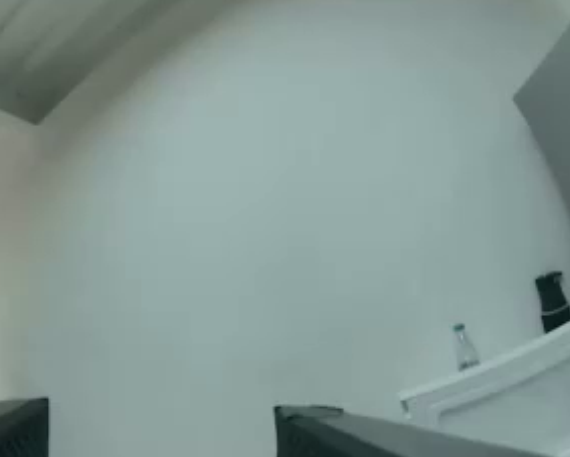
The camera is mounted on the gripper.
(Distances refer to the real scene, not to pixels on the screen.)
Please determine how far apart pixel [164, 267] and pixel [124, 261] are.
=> ~0.22 meters.
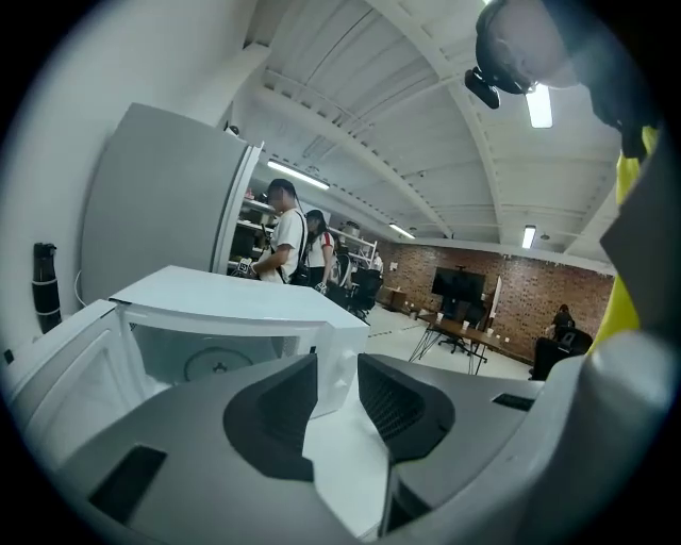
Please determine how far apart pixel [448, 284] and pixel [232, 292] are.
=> ~4.53 meters.
